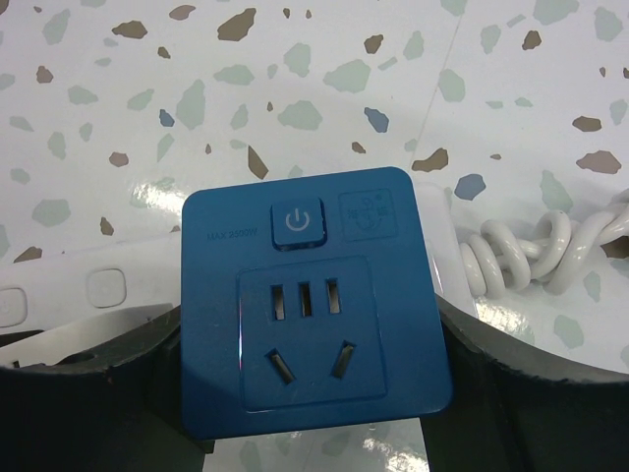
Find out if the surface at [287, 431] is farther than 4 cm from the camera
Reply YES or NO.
YES
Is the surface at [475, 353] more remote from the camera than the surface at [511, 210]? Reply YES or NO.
NO
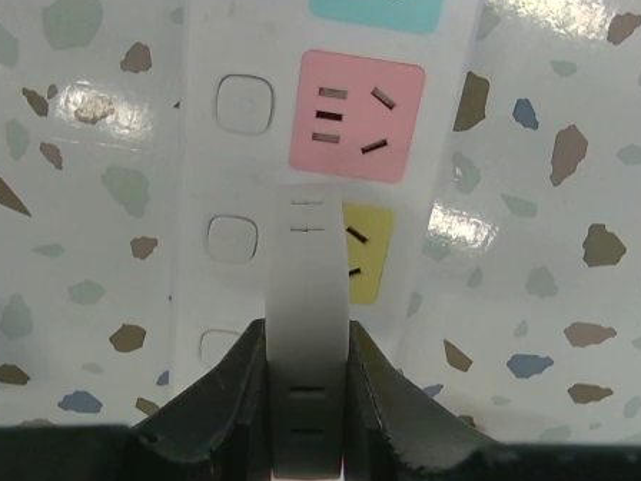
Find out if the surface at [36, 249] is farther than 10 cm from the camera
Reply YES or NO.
YES
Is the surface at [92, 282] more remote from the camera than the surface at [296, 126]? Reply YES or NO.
YES
